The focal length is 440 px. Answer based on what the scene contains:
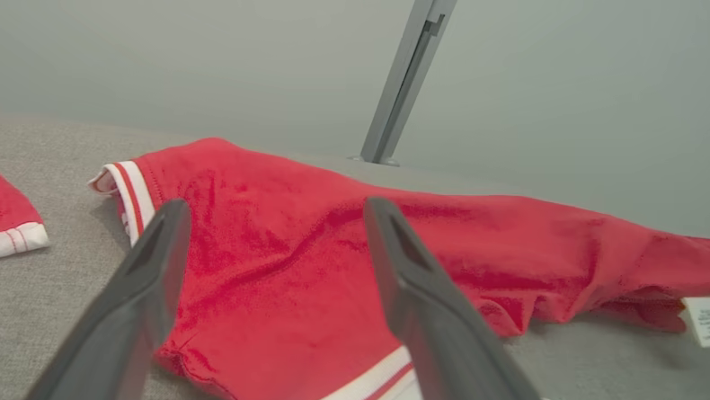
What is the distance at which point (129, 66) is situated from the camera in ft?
1.927

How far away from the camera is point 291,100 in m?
0.692

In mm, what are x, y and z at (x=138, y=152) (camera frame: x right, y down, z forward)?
(-180, -38, 346)

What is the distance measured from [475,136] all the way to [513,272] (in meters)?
0.583

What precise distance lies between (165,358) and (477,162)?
0.770 metres

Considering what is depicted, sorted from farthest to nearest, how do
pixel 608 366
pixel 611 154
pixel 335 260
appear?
pixel 611 154 → pixel 608 366 → pixel 335 260

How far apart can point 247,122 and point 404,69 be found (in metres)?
0.270

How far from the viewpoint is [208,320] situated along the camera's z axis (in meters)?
0.212

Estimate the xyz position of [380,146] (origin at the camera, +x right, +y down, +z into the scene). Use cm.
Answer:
(4.4, -9.6, 80.4)

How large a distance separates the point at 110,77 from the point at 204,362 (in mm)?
555

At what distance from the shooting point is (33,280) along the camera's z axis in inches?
8.12

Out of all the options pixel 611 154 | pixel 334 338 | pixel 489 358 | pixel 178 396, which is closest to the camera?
pixel 489 358

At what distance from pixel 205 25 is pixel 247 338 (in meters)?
0.514

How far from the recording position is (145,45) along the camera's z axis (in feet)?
1.894

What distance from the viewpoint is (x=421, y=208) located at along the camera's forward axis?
314 mm

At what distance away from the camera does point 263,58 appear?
0.640 metres

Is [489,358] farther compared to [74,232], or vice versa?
[74,232]

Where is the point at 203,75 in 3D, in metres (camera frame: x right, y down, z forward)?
(-0.227, -0.186, 0.627)

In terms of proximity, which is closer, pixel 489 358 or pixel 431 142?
pixel 489 358

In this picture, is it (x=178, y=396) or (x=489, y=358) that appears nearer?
(x=489, y=358)

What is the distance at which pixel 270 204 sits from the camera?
0.833ft

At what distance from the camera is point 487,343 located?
0.071 metres

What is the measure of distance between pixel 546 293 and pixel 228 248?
196mm
